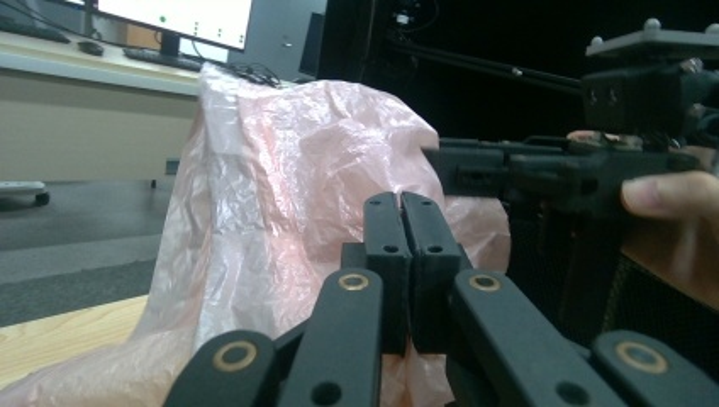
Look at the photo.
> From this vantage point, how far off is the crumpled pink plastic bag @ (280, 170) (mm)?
The depth is 172 mm.
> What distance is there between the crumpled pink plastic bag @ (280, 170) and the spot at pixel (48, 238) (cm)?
The distance is about 172.0 cm.
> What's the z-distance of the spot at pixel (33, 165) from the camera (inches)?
Looks like 45.6 in.
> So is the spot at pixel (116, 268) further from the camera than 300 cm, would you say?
nope
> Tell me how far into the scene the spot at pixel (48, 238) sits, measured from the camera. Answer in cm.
Maybe 141.9 cm.
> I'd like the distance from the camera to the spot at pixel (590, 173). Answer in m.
I'd estimate 0.164 m.
